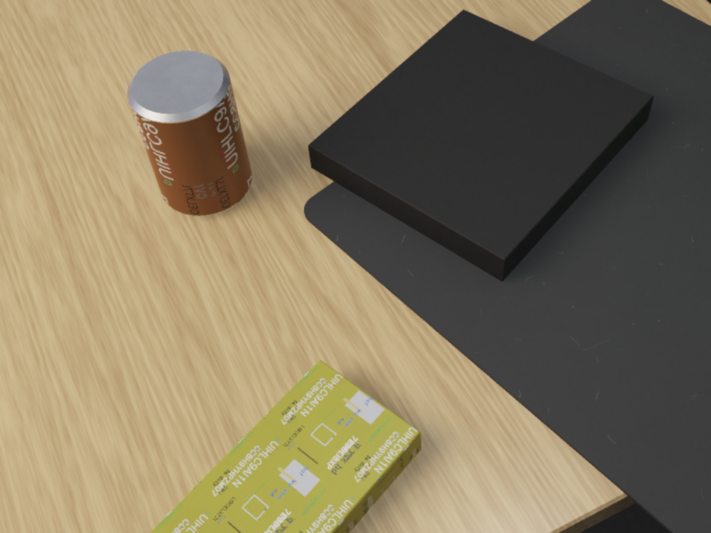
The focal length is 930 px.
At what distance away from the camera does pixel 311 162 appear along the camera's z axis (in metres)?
0.742

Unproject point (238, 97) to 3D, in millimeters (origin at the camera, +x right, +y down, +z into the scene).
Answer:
(-102, -147, 810)

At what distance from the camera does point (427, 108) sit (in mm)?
743

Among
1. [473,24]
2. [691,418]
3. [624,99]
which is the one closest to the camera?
[691,418]

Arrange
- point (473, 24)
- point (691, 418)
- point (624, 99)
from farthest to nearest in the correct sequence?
point (473, 24), point (624, 99), point (691, 418)

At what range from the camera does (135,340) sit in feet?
2.183

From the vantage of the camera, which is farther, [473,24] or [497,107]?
[473,24]

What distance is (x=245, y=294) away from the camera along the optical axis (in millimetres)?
683

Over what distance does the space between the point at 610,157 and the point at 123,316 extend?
1.281 ft

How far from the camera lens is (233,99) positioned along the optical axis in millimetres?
675

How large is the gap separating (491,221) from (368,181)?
0.327 feet

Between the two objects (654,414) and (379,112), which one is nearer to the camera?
(654,414)

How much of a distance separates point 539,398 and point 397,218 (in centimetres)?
18.0

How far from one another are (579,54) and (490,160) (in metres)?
0.174

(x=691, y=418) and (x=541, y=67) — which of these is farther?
(x=541, y=67)

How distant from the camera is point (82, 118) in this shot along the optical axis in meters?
0.807

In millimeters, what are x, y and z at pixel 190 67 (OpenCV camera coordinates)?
(-119, -144, 671)

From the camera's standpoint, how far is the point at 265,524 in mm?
550

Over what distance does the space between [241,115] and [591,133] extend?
11.49 inches

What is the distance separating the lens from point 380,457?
57.0 centimetres

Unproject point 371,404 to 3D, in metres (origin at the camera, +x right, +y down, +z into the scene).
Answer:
(0.010, 0.088, 0.593)

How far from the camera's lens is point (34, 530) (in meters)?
0.585

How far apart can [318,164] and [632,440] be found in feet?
1.037
